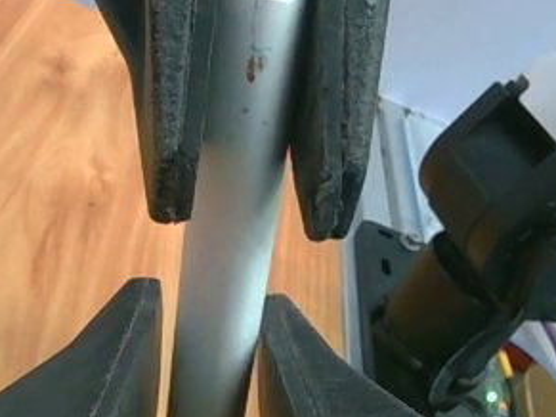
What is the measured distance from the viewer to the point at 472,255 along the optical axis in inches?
15.11

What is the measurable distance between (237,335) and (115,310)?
0.021 meters

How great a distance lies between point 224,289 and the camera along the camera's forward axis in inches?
4.44

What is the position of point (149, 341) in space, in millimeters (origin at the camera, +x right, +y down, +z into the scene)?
(-20, 20, 125)

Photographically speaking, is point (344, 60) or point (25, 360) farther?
point (25, 360)

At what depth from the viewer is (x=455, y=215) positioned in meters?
0.391

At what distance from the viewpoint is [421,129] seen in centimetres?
71.4

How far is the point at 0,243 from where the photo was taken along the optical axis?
383 millimetres

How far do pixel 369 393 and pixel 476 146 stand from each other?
30.8 cm

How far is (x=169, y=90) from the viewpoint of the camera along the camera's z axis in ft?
0.289

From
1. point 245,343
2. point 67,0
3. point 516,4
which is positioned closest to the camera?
point 245,343

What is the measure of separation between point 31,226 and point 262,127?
329 millimetres

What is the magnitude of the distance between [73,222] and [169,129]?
1.127ft

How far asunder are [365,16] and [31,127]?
0.403m

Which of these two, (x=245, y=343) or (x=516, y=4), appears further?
(x=516, y=4)

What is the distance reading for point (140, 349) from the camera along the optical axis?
11.0 centimetres

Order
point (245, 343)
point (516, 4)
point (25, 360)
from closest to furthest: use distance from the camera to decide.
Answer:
point (245, 343)
point (25, 360)
point (516, 4)

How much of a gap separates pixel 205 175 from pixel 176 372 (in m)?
0.036

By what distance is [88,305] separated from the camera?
14.94 inches

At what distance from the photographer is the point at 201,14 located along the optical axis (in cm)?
8.9

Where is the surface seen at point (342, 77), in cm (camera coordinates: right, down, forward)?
(0.7, -1.4, 9.1)

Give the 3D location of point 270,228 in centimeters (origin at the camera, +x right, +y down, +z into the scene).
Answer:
(-0.1, 0.3, 11.0)

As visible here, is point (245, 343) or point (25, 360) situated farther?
point (25, 360)
